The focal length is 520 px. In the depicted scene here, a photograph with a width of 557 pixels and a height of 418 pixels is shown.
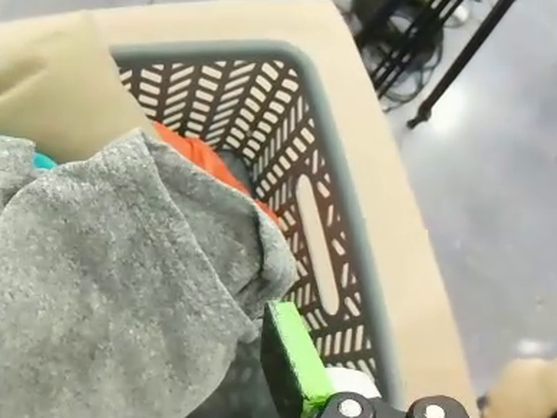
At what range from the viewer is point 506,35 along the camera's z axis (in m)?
1.560

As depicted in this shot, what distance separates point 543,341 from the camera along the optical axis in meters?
1.155

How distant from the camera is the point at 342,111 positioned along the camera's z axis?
43.6cm

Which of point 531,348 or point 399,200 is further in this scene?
point 531,348

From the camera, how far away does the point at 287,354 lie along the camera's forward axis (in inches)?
4.62

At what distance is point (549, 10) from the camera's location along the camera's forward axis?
1.615 meters

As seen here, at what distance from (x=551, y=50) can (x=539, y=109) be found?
0.897 feet

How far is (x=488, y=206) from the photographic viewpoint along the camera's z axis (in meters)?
1.304

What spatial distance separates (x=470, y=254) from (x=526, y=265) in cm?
16.0

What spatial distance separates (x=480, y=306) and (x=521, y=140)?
1.710 ft

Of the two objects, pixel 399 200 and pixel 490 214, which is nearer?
pixel 399 200

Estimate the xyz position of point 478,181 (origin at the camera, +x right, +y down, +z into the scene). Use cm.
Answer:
(53.8, -7.0, 133.5)

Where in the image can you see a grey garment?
[50,272]

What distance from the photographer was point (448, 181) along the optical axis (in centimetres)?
133.5

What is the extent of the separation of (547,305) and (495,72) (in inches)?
28.36

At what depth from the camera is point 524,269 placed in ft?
4.046

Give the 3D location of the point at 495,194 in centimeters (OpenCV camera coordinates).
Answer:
(58.2, -3.6, 131.9)

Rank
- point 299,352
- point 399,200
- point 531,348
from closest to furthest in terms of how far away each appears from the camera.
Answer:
point 299,352 < point 399,200 < point 531,348
